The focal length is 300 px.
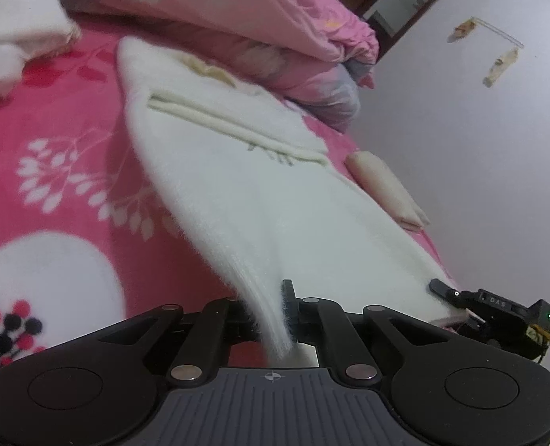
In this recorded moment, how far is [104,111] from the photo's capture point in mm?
272

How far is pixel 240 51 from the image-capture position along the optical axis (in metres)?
0.63

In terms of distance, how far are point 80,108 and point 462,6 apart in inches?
91.94

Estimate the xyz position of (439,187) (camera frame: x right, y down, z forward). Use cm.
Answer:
(90.3, -19.0, 144.6)

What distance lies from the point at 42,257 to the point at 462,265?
159.9cm

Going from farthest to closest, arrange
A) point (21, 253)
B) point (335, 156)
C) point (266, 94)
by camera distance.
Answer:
point (335, 156) > point (266, 94) > point (21, 253)

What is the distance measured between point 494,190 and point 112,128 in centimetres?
159.6

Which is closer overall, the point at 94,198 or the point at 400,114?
the point at 94,198

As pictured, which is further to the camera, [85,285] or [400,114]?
[400,114]

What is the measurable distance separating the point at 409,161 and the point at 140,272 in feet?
5.65

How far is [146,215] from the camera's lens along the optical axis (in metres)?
0.22

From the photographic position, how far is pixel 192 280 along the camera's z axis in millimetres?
210

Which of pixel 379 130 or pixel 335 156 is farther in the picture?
pixel 379 130

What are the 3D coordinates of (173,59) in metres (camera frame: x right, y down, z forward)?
(-0.179, -0.289, 0.446)

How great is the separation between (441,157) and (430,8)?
1251 mm

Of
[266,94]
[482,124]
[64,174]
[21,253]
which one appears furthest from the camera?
[482,124]

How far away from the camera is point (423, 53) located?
1597mm

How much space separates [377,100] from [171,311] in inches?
82.53

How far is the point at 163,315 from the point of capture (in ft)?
0.29

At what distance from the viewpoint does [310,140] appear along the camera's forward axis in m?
0.59

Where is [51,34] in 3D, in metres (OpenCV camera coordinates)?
(-0.259, -0.217, 0.217)

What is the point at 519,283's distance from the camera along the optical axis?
104.1cm

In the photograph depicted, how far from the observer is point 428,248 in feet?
2.46
